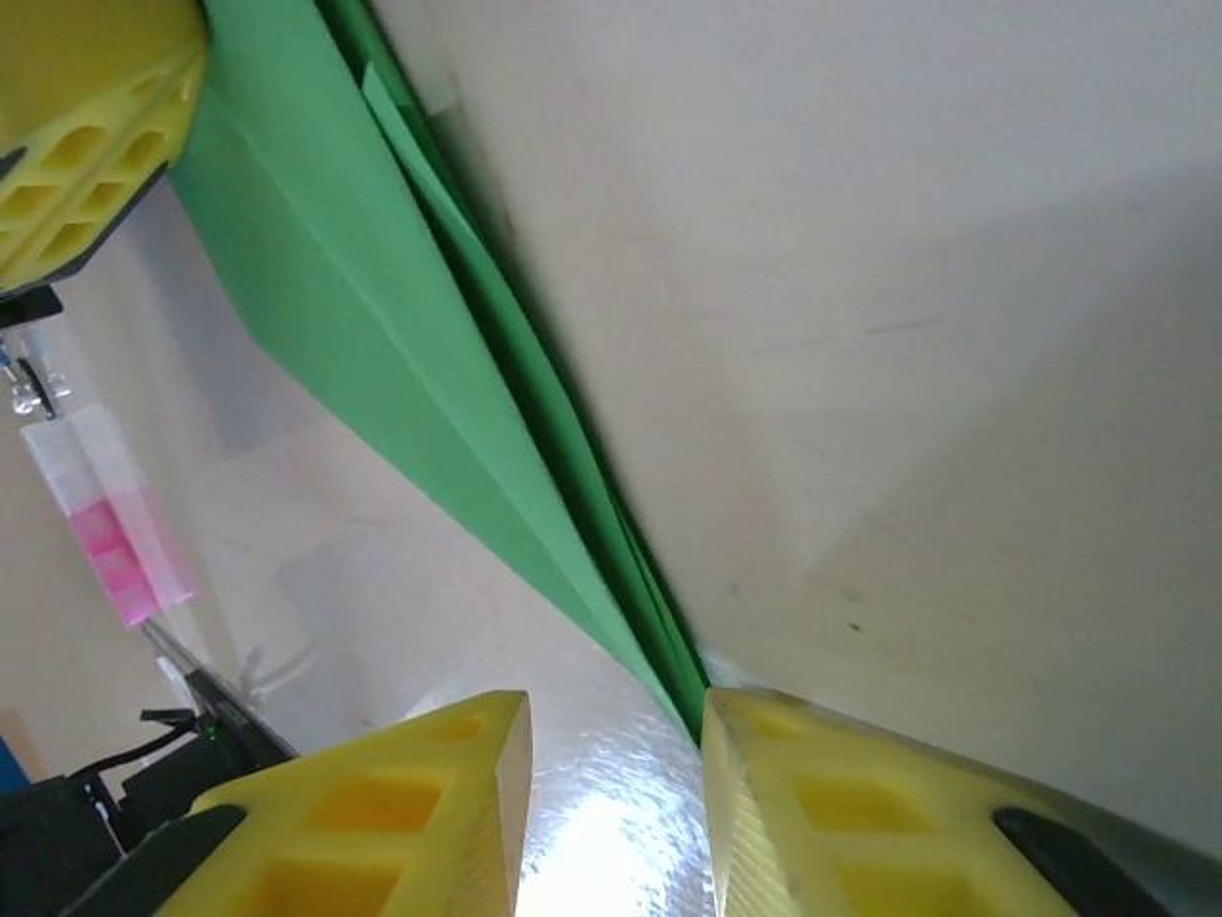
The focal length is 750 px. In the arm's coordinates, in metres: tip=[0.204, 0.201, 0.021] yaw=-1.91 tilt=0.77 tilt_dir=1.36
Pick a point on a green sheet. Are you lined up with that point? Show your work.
Green sheet: pixel (325, 205)
Spot straight below the gripper: (665, 686)
Gap right in the picture: about -0.071 m
Gap up in the picture: about 0.050 m
Picture right, in the arm's axes = (cos(yaw), sin(yaw)) = (cos(-1.91), sin(-1.91)) = (-0.333, -0.943)
Picture up, in the arm's axes = (-sin(yaw), cos(yaw)) = (0.943, -0.333)
Move = gap right * picture right + gap up * picture up = -0.071 * (-0.333, -0.943) + 0.050 * (0.943, -0.333) = (0.071, 0.050) m
Target = tip + move = (0.204, 0.201) + (0.071, 0.050) = (0.275, 0.251) m
Length of the move = sqrt(0.071^2 + 0.050^2) = 0.087 m
Lined up (within 0.02 m)? 0.087 >= 0.02, so no
